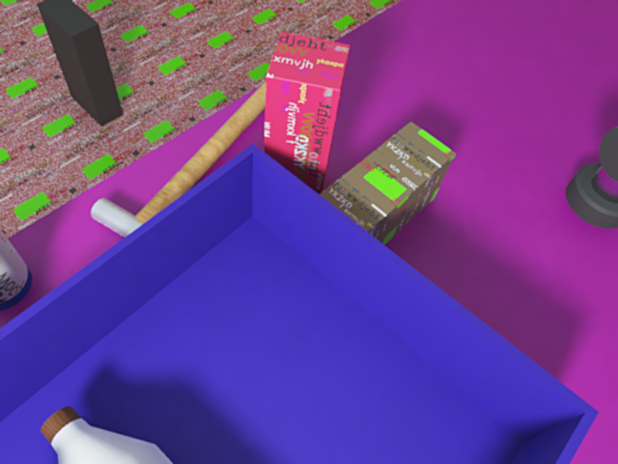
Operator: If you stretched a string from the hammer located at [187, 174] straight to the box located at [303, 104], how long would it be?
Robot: 0.20 metres
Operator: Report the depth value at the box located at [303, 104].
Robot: 0.53 metres
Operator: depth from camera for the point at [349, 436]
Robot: 0.53 metres
